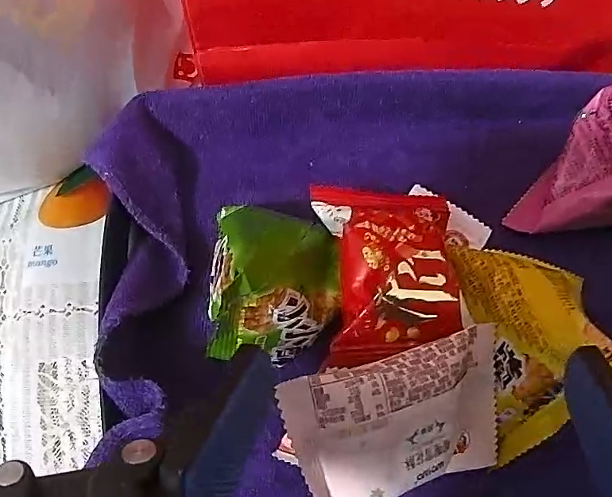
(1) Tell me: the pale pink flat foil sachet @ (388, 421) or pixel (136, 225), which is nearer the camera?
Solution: The pale pink flat foil sachet @ (388, 421).
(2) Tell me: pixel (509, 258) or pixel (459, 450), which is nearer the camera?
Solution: Pixel (459, 450).
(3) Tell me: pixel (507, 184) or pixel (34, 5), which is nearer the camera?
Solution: Pixel (34, 5).
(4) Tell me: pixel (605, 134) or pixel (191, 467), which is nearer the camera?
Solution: Pixel (191, 467).
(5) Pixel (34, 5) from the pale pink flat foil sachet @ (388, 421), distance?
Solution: Approximately 0.196m.
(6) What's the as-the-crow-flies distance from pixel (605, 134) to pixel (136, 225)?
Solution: Approximately 0.205m.
